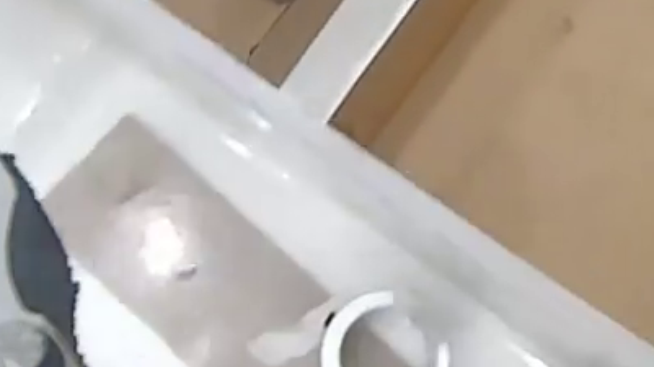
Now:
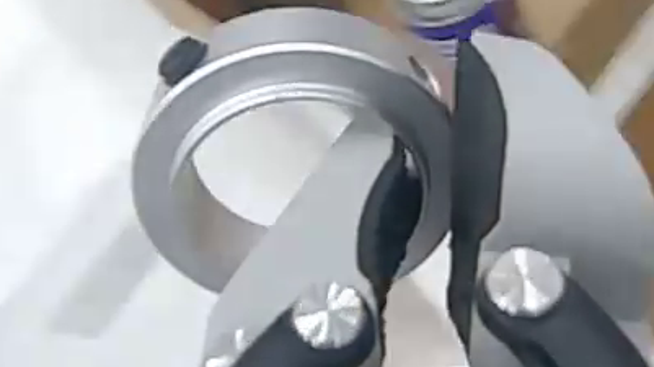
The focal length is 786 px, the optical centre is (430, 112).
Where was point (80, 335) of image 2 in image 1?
out of view
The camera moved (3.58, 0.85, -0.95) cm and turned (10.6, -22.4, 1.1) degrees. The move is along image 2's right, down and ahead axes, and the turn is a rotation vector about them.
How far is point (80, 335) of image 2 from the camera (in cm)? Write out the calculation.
In image 1: out of view, so can't triangulate
Depth by eye ≈ 31.9 cm
